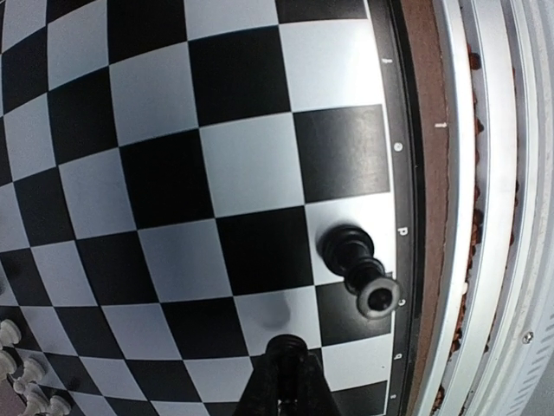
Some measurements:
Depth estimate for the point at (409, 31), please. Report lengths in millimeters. Close to 100 millimeters.
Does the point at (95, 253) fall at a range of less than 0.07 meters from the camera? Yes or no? No.
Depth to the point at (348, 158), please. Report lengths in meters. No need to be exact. It's roughly 0.10 meters from the lens.
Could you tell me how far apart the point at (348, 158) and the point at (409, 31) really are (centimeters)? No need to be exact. Just about 7 centimeters.
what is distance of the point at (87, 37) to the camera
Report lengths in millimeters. Somewhere near 80 millimeters.
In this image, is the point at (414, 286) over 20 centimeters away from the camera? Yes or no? No.
